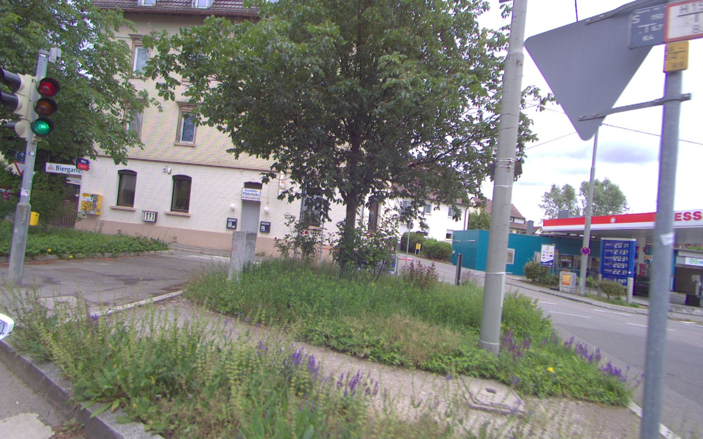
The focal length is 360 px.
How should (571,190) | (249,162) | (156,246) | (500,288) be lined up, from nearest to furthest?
(500,288)
(156,246)
(249,162)
(571,190)

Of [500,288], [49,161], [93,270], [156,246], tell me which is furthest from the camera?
[49,161]

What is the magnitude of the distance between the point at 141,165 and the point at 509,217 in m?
19.8

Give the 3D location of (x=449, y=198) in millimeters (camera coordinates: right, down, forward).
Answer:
(1904, -583, 7163)

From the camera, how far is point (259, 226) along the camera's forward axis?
1863cm

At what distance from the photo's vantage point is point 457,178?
8789mm

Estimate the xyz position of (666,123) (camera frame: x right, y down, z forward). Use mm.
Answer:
(1560, -508, 1797)

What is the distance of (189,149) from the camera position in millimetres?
18767

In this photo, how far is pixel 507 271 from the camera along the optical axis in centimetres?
465

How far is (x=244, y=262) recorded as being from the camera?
693 cm

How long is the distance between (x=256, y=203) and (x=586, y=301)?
17.2 meters

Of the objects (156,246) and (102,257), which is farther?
(156,246)

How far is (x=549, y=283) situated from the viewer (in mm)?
22779

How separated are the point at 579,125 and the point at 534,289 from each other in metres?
21.1

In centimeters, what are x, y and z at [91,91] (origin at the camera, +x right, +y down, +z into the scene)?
(-645, -328, 891)

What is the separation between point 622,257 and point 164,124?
2544 centimetres

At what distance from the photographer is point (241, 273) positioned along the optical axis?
6.02m

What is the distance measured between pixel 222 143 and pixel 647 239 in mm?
34794

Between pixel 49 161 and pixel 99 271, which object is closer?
pixel 99 271

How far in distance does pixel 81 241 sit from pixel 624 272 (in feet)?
78.9

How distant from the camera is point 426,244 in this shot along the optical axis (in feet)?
117

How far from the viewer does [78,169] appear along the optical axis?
18809 mm

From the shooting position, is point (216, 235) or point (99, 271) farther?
point (216, 235)
